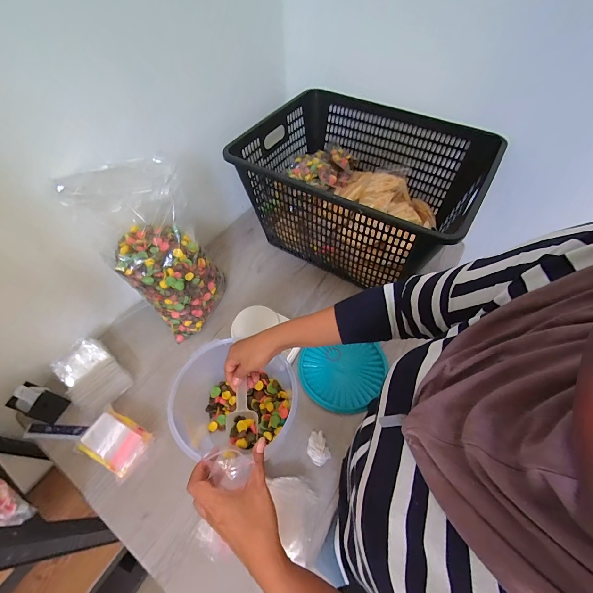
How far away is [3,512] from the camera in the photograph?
17.97 inches

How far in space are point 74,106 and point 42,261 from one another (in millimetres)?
631

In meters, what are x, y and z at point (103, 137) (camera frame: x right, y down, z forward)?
(-0.696, -0.575, 1.063)

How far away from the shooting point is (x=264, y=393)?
621mm

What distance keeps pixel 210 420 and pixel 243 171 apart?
566 mm

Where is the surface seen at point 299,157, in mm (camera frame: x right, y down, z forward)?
(9, -431, 910)

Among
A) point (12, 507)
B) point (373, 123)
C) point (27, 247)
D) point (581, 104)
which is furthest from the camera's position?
point (373, 123)

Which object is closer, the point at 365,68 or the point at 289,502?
the point at 289,502

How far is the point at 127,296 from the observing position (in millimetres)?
781

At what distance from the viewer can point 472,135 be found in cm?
74.8

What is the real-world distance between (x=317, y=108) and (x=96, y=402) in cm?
97.4

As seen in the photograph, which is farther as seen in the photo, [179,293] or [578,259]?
[179,293]

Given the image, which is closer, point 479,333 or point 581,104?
point 479,333

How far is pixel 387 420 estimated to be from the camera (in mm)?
288

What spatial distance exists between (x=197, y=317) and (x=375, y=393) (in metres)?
0.46

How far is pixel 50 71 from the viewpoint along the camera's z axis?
2.846 ft

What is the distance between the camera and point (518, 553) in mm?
156

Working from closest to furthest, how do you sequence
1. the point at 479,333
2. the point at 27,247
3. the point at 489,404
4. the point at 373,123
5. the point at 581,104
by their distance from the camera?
the point at 489,404
the point at 479,333
the point at 581,104
the point at 27,247
the point at 373,123

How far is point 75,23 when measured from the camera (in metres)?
0.78

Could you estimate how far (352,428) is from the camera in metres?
0.62

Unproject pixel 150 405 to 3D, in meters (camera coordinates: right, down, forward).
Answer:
(-0.329, 0.244, 0.660)

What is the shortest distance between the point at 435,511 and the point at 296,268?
0.72m

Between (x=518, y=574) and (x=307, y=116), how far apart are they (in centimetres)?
102.4
